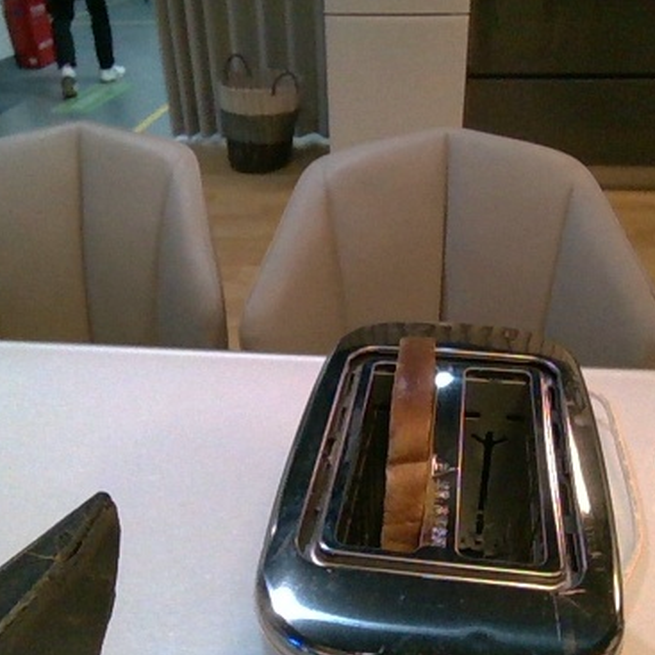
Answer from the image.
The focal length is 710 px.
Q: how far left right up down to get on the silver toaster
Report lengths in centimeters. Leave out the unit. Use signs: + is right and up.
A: (3.3, -14.8)
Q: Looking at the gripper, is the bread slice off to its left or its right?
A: right
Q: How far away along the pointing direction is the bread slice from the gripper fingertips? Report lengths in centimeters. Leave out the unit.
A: 17.5
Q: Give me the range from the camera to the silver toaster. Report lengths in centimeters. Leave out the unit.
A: 29.7
